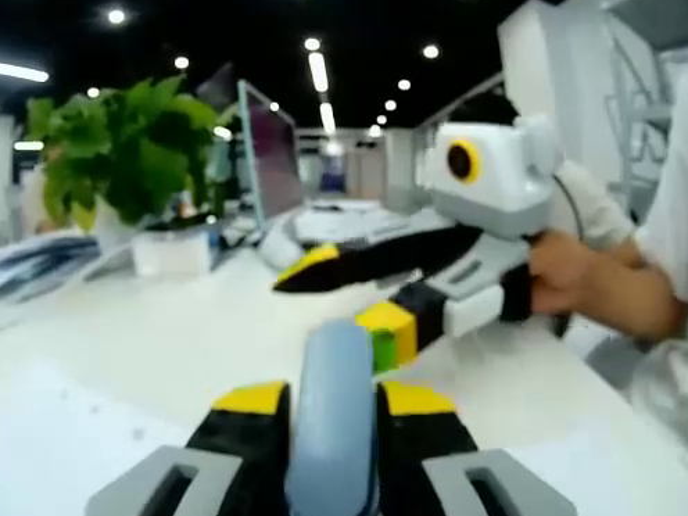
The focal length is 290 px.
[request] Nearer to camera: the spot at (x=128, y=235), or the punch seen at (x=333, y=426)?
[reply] the punch seen at (x=333, y=426)
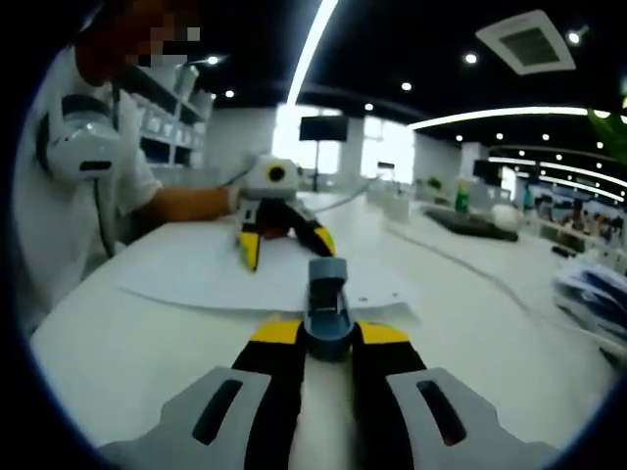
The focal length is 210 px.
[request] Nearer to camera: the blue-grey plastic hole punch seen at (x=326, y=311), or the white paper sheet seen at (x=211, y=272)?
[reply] the blue-grey plastic hole punch
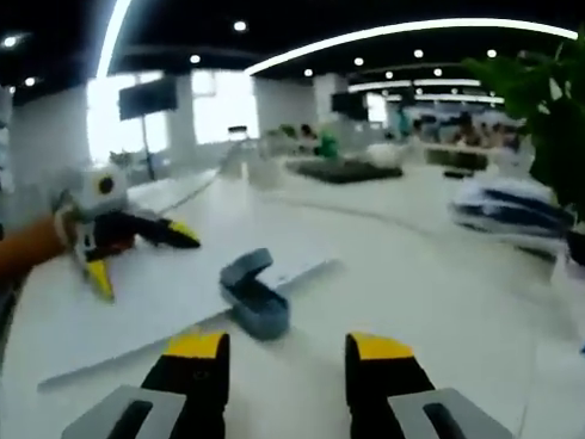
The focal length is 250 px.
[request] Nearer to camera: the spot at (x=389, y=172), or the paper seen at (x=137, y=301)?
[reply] the paper seen at (x=137, y=301)
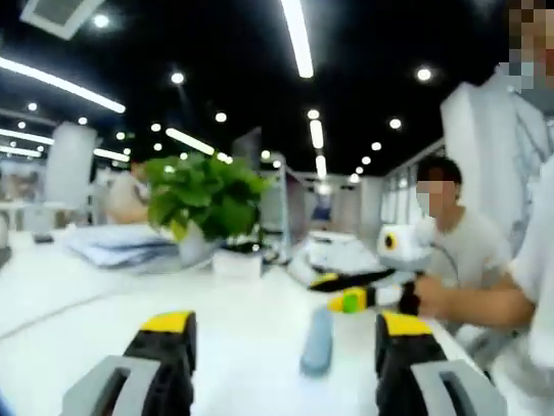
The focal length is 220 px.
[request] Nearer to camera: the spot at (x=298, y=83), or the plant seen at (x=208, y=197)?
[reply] the plant seen at (x=208, y=197)
